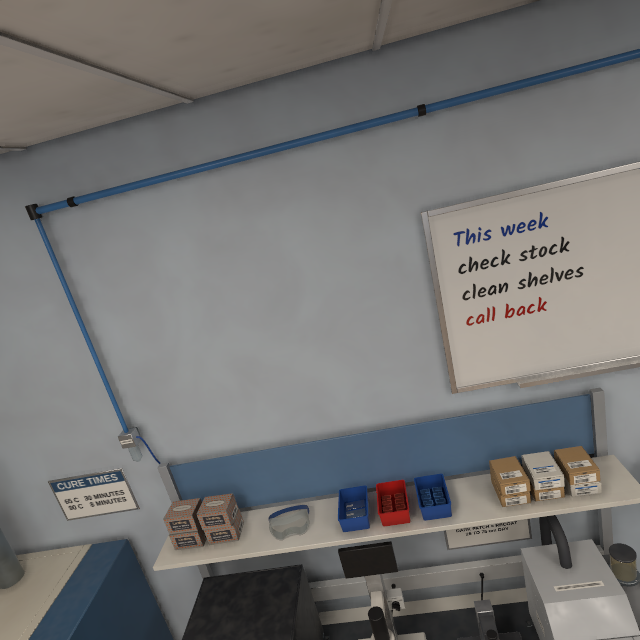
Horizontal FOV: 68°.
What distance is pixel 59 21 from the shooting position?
2.343ft

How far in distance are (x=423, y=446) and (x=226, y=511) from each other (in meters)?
0.799

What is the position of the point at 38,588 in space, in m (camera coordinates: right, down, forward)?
(-1.175, 1.121, 1.977)

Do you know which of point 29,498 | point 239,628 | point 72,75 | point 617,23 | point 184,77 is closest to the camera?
point 72,75

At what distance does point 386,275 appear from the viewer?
66.61 inches

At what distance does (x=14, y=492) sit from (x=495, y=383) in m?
2.131

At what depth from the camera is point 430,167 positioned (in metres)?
1.564

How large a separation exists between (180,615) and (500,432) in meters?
1.775

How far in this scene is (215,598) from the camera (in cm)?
191.2

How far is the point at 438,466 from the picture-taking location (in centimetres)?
189.2

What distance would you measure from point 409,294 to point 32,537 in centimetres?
205.9

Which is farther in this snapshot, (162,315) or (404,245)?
(162,315)

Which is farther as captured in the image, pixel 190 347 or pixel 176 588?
pixel 176 588

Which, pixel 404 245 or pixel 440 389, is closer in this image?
pixel 404 245

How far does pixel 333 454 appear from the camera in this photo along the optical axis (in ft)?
6.251

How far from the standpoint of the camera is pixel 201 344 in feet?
5.997

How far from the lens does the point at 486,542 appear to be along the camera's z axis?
2041 millimetres

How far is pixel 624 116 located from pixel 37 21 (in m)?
1.586

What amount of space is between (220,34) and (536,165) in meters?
1.078

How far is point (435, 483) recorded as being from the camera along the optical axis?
6.063 feet

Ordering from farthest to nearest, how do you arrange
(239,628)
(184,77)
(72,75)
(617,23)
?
(239,628) > (617,23) > (184,77) > (72,75)

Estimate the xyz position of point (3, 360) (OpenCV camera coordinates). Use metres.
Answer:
(-1.275, 0.163, 1.908)

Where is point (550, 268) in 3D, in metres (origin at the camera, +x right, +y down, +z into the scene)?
(0.795, -0.178, 1.633)
